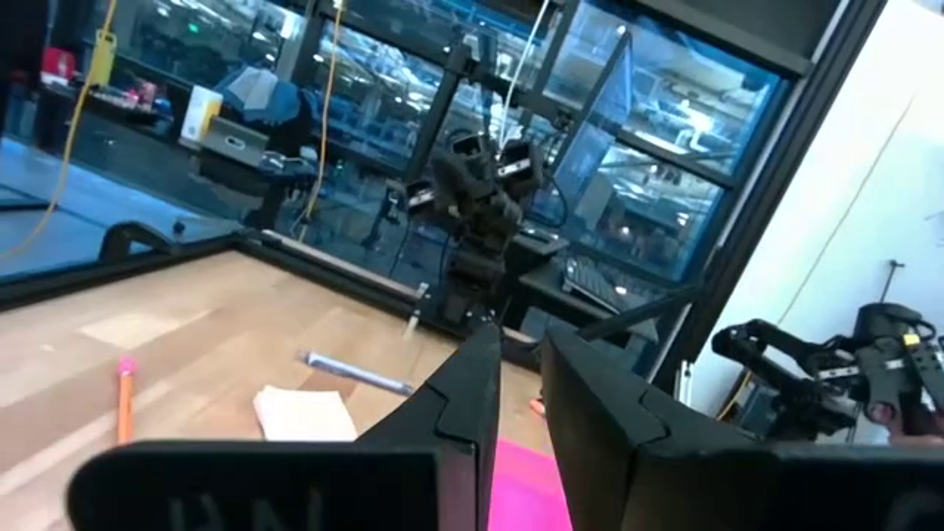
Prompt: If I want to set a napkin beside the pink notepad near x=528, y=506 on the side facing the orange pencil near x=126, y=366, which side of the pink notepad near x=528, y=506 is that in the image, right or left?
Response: left

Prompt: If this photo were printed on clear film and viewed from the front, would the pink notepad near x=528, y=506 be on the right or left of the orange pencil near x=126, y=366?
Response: right

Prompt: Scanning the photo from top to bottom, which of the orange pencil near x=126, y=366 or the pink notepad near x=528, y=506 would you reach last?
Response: the pink notepad

